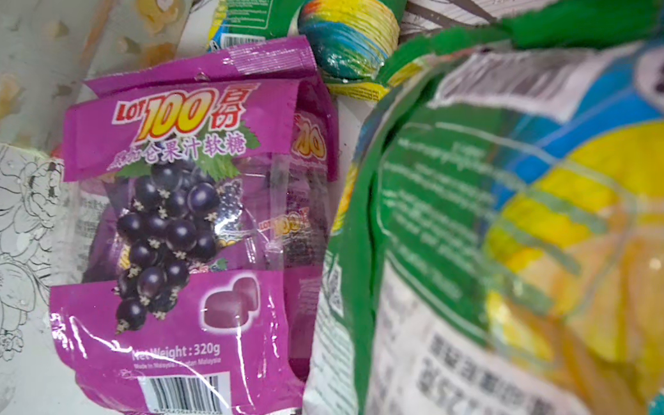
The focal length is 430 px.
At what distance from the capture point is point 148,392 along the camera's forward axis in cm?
22.9

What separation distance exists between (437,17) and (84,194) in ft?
0.704

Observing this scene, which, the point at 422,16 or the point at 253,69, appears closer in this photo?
the point at 253,69

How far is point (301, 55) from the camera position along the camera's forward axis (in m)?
0.236

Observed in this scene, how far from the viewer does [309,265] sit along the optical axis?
0.212 m

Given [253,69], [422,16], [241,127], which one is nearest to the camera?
[241,127]

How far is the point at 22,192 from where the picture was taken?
1.154ft

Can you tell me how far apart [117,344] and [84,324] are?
0.064 feet

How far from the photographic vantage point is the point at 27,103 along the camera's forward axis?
0.799ft

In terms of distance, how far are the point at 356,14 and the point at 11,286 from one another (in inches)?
11.84

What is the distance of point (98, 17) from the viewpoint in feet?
0.841

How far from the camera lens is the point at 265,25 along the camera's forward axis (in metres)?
0.260

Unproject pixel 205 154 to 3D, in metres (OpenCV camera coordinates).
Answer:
(-0.058, -0.024, 0.220)

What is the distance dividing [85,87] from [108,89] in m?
0.012

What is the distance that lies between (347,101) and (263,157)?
3.22 inches

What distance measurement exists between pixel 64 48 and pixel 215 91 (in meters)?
0.081

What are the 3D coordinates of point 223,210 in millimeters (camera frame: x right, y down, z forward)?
(-50, 2, 220)

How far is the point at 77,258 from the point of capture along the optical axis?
0.236m

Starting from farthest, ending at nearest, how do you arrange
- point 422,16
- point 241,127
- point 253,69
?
point 422,16 → point 253,69 → point 241,127

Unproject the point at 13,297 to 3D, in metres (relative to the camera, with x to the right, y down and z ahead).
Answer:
(-0.221, 0.060, 0.343)

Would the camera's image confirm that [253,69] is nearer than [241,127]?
No

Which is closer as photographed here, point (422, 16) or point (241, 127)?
point (241, 127)

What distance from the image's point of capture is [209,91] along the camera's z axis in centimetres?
23.0
